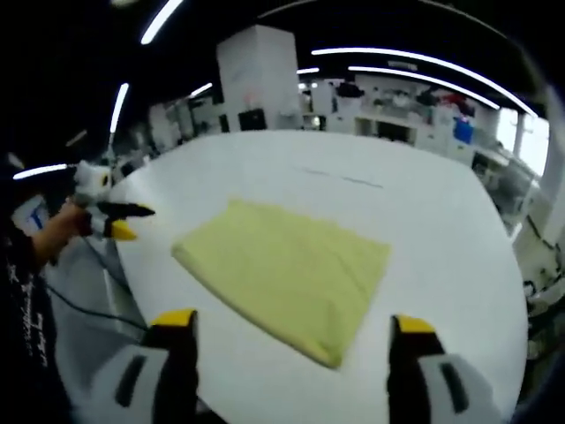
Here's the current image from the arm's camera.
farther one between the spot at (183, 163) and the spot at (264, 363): spot at (183, 163)
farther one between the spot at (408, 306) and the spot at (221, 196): spot at (221, 196)
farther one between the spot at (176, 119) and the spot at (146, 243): spot at (176, 119)
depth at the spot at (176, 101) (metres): 3.929
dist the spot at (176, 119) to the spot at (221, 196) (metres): 6.124
